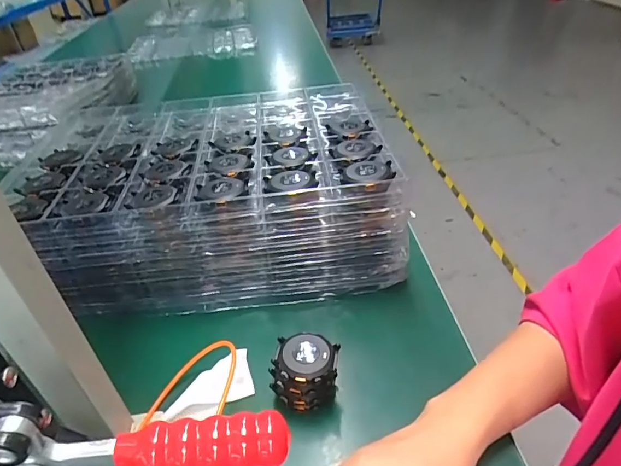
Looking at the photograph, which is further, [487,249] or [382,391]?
[487,249]

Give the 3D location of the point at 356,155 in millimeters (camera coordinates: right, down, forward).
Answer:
(49, -85, 462)

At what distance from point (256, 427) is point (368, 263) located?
32.2 cm

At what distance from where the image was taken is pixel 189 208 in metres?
0.406

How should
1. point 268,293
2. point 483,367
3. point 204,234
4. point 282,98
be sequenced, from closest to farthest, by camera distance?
1. point 483,367
2. point 204,234
3. point 268,293
4. point 282,98

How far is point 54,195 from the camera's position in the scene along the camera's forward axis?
435 millimetres

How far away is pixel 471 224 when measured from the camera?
174.3 centimetres

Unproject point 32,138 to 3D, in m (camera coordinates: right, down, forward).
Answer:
(-0.516, -0.176, 0.754)

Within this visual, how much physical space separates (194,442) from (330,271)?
323mm

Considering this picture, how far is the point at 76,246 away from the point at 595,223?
1.939 m

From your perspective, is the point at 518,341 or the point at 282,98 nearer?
the point at 518,341

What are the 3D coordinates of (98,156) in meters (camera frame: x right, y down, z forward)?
(-0.264, -0.096, 0.510)

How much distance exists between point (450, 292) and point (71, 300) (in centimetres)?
129.2

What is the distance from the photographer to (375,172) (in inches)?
16.63

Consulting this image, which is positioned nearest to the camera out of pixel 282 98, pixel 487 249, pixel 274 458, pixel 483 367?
pixel 274 458

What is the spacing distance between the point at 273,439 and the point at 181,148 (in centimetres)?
42.0

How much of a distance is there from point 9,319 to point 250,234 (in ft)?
0.735

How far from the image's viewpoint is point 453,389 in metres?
0.351

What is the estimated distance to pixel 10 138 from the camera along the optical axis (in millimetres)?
749

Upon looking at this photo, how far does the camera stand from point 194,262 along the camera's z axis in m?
0.440

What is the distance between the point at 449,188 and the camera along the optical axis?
194.4 cm

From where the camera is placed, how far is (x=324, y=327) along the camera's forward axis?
0.483 metres

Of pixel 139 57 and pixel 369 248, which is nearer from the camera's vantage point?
pixel 369 248
